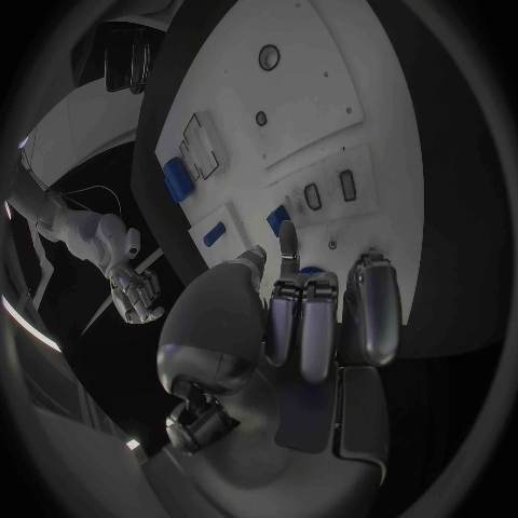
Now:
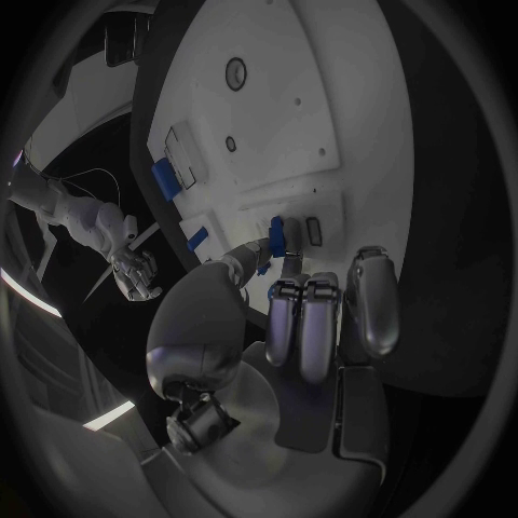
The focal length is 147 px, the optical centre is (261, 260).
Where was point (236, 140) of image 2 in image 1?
[268, 114]
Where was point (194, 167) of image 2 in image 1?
[217, 152]
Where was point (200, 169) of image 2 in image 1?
[222, 155]
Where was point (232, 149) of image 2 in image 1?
[263, 123]
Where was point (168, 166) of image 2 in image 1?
[181, 166]
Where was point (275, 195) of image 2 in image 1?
[306, 162]
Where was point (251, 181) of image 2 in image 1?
[283, 150]
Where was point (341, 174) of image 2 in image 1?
[364, 129]
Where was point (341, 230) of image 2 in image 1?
[372, 176]
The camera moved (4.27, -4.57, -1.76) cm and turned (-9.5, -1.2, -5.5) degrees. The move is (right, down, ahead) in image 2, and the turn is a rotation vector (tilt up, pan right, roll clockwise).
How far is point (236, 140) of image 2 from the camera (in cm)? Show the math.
Same point in image 1: (268, 114)
Lens distortion: too large to triangulate
Depth by eye ≈ 11.4 cm
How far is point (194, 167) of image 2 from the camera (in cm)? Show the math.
Same point in image 1: (217, 152)
Lens distortion: too large to triangulate
Depth by eye ≈ 15.8 cm
